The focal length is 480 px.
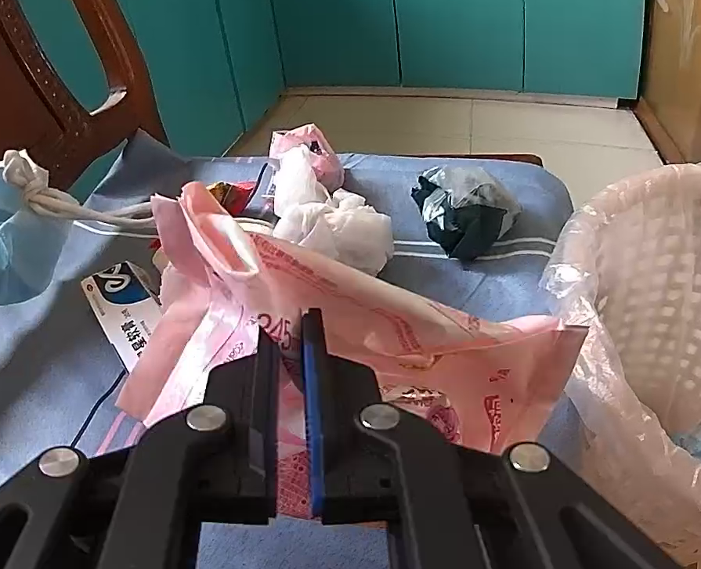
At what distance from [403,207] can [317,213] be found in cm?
10.7

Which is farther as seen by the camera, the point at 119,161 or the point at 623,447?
the point at 119,161

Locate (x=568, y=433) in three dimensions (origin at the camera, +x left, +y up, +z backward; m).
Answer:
(-0.111, -0.079, -0.220)

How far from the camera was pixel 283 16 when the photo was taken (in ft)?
4.631

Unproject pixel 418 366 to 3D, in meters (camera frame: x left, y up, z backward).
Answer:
(-0.019, -0.023, -0.132)

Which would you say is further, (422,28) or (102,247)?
(422,28)

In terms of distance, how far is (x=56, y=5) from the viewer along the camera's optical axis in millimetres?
594

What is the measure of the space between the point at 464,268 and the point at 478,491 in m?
0.258

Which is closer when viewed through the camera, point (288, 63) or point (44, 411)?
point (44, 411)

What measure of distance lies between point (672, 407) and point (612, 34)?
1.329 metres

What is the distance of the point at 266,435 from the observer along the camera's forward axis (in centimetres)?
7.9

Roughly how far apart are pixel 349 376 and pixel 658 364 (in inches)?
15.81

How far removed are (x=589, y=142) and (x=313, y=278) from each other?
1402mm

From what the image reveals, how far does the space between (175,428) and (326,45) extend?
1609 mm

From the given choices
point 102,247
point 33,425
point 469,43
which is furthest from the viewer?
point 469,43

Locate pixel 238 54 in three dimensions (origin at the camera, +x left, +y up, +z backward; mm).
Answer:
(316, 658, -1246)

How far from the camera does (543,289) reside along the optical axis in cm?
28.8

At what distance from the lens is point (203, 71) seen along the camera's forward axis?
1.094 metres

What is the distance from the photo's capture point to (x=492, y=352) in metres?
0.133

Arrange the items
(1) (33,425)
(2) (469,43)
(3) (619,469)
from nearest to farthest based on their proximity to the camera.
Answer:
(3) (619,469), (1) (33,425), (2) (469,43)

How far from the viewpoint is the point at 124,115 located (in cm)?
41.3

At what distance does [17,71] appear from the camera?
11.61 inches

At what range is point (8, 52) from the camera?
0.282 m
